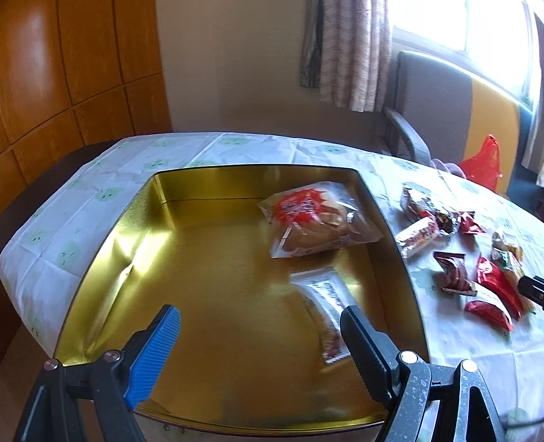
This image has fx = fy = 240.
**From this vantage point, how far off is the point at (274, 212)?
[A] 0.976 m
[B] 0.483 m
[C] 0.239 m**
C

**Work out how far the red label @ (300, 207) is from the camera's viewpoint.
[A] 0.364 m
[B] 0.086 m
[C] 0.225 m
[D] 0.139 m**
C

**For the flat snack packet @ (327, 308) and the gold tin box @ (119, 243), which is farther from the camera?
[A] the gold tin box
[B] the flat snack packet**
A

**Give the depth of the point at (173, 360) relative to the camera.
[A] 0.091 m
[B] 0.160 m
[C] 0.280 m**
B

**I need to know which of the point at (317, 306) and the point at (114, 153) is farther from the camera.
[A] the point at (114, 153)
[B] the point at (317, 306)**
A

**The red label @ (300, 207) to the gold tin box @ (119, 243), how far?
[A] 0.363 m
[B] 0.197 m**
B

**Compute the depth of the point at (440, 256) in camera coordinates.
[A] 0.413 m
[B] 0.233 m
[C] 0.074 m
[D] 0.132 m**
B

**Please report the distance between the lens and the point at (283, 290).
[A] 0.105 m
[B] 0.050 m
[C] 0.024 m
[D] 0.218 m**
D

